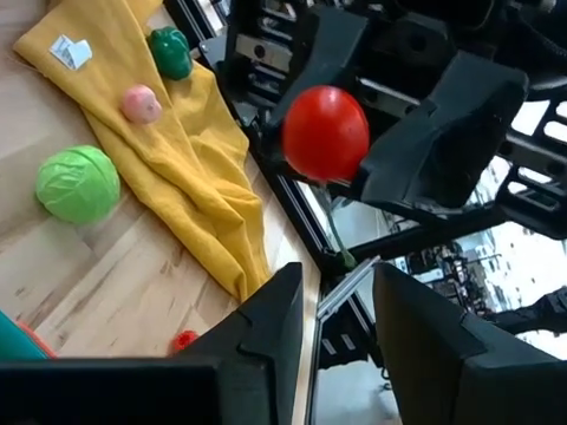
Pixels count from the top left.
What is the distance between the camera and the point at [145, 181]? Answer: 34.1 cm
If you measured from the camera, would the point at [546, 392] or the point at [297, 250] be closer? Answer: the point at [546, 392]
What is the distance between the camera and the point at [418, 25]? Answer: 15.6 cm
depth of the point at [204, 109] Answer: 48.4 cm
Give me the depth of the point at [11, 191]. Answer: 24.7 cm
Is the point at [75, 129] at less than 20 cm from the camera? Answer: no
